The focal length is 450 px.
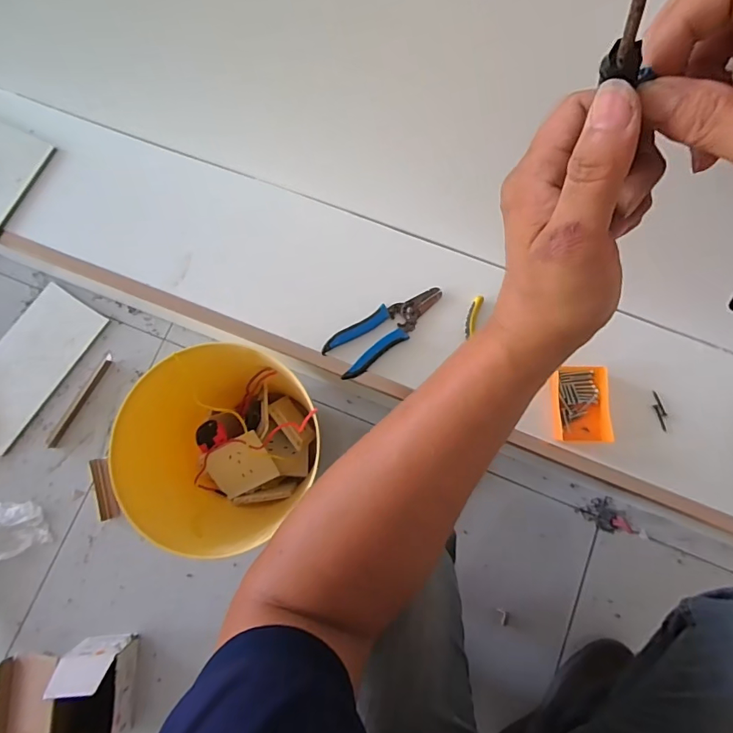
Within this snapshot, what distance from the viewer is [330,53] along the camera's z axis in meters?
0.711

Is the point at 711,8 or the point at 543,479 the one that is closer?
the point at 711,8

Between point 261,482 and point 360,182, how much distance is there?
1.801 feet

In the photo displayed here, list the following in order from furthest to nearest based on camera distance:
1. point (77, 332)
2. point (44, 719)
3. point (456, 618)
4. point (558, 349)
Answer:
point (77, 332), point (44, 719), point (456, 618), point (558, 349)

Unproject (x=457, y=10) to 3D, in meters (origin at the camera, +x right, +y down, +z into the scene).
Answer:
(0.151, -0.597, 0.729)

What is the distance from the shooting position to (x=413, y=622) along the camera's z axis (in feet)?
1.170

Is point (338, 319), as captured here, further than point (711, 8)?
Yes

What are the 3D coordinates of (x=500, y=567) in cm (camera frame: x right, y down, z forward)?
(21.3, 31.9, 73.9)

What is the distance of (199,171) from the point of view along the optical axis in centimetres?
61.8

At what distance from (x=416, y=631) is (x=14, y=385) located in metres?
0.848

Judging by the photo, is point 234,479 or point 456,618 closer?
point 456,618

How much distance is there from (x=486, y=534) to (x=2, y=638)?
2.482 feet

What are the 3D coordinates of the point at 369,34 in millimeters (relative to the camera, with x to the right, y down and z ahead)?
(4, -554, 722)

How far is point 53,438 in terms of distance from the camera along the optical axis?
2.663 ft

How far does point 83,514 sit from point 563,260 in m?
0.846

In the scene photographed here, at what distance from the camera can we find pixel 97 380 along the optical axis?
2.688 ft

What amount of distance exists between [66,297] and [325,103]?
0.608 metres

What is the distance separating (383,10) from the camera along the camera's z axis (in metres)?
0.711

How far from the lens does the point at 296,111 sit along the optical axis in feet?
2.351

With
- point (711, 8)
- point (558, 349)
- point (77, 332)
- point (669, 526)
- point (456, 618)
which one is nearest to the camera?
point (711, 8)

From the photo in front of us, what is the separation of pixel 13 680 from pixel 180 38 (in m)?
0.907

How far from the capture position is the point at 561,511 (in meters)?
0.756

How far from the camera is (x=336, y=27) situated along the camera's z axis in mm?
698
